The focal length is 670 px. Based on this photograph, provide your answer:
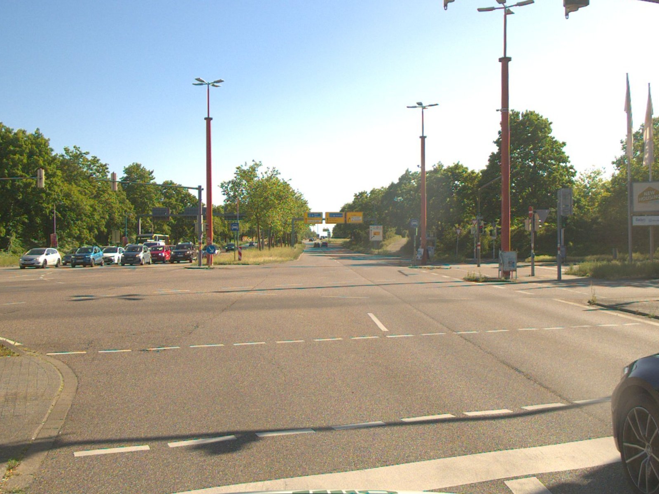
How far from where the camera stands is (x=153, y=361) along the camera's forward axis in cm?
901

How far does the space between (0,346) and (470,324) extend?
28.1 ft

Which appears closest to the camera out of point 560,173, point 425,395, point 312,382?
point 425,395

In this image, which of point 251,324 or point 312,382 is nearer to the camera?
point 312,382

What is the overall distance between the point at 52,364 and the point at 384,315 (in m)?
7.83

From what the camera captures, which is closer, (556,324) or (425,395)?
(425,395)

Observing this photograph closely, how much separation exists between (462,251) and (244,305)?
6024cm

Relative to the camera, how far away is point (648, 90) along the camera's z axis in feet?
124

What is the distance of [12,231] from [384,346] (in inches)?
2546

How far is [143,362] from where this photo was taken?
896cm

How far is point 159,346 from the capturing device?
10.3 metres

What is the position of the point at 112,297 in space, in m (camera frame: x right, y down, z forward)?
(-6.36, 1.41, 19.31)

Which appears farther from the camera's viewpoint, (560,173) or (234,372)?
(560,173)

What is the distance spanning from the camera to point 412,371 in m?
8.42

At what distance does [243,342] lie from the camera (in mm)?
10779

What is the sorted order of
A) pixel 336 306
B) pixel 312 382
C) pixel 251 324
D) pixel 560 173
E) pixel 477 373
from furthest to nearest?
pixel 560 173
pixel 336 306
pixel 251 324
pixel 477 373
pixel 312 382

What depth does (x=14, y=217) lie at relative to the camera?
67.1 m

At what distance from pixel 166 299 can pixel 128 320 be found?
17.5 ft

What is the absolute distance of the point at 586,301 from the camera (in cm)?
1911

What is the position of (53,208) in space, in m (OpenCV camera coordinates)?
(-30.47, -3.99, 72.51)

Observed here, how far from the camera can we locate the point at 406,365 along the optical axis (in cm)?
891

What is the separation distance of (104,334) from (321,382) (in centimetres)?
542

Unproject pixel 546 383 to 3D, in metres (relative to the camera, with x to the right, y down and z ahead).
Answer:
(2.53, 1.51, 7.86)
